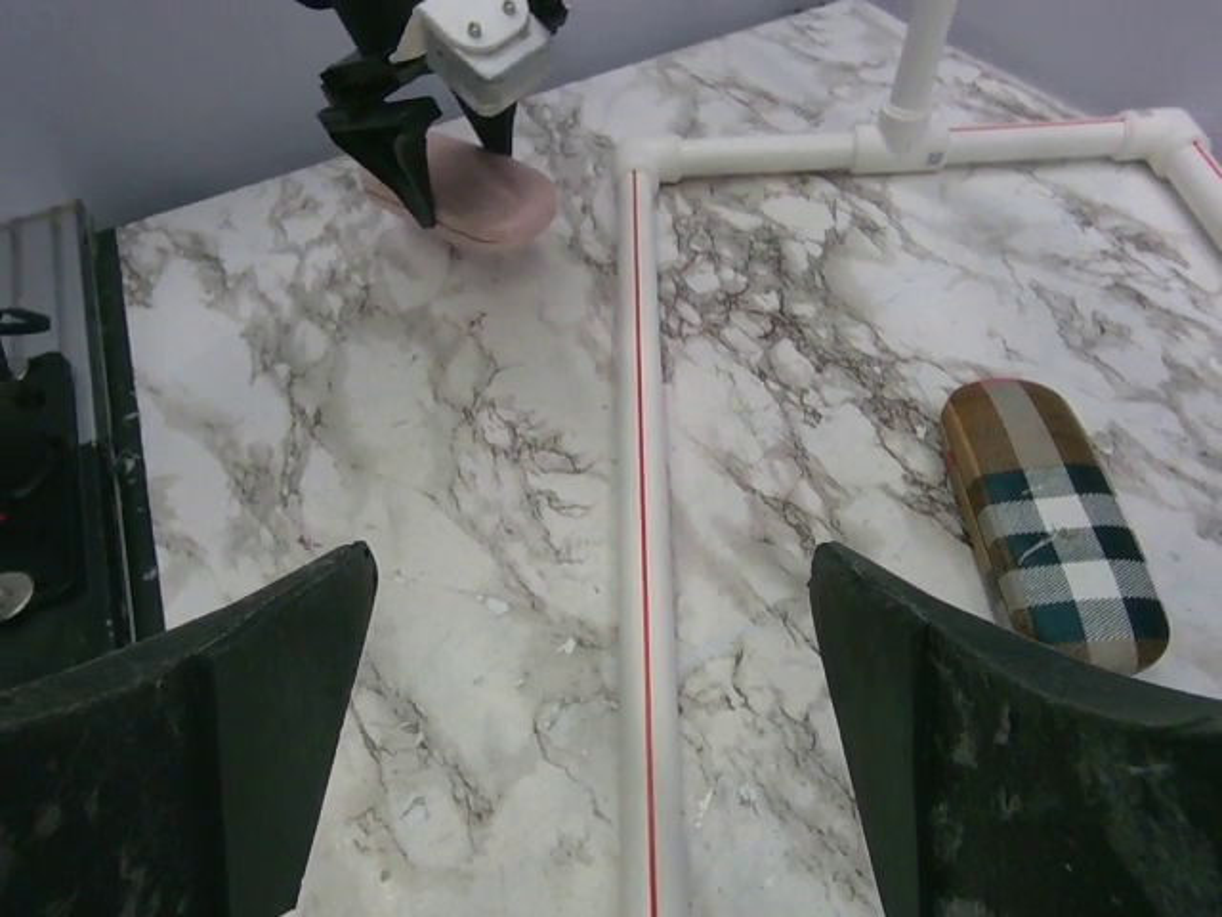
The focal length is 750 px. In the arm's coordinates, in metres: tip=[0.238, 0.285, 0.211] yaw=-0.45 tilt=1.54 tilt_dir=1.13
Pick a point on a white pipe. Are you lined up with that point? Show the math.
White pipe: pixel (652, 858)
Where the gripper would land if lowered vertically: (626, 798)
Error right in the picture ~ 0.010 m
Error up in the picture ~ -0.022 m
Picture right, in the arm's axes = (cos(yaw), sin(yaw)) = (cos(-0.45), sin(-0.45)) = (0.900, -0.435)
Picture up, in the arm's axes = (-sin(yaw), cos(yaw)) = (0.435, 0.900)
Move = error right * picture right + error up * picture up = 0.010 * (0.900, -0.435) + (-0.022) * (0.435, 0.900) = (-0.001, -0.024) m
Goal = tip + move = (0.238, 0.285) + (-0.001, -0.024) = (0.237, 0.261) m
Distance to move = sqrt((-0.001)**2 + (-0.024)**2) = 0.024 m
Lined up (within 0.02 m)? 0.024 >= 0.02, so no
